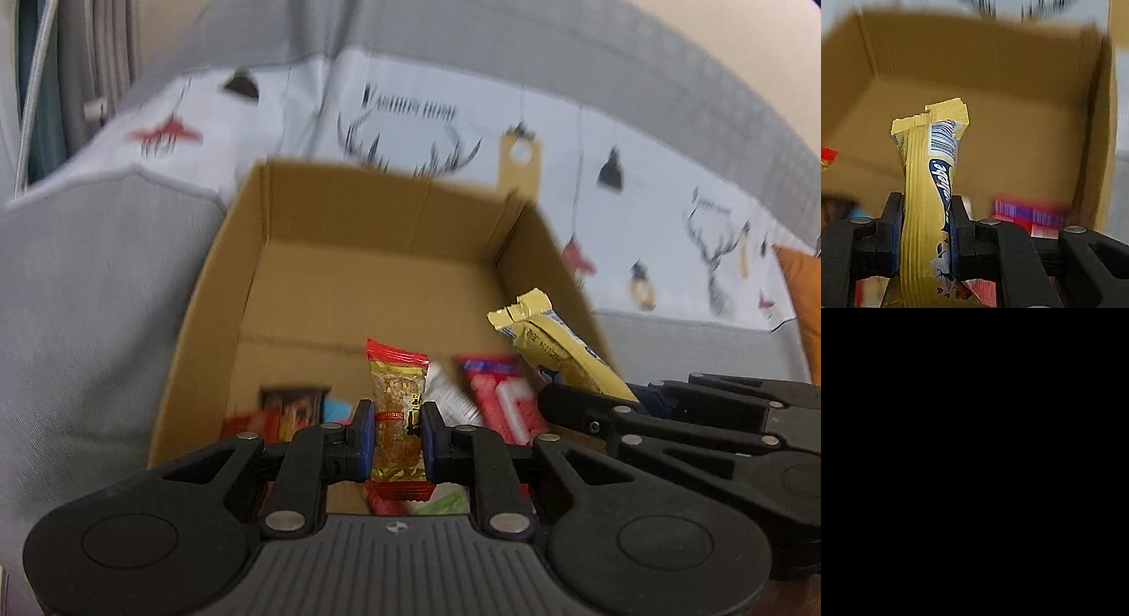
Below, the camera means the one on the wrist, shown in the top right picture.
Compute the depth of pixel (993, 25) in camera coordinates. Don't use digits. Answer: three hundred sixty-six millimetres
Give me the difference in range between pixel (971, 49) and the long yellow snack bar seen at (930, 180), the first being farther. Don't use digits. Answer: two hundred fifty-six millimetres
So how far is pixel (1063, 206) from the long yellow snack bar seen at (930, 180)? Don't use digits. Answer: two hundred twenty millimetres
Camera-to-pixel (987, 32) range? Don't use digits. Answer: three hundred seventy-four millimetres
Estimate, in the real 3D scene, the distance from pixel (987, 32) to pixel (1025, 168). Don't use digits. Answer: one hundred thirty-nine millimetres
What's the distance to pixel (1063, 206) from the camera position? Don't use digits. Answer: three hundred thirty-three millimetres
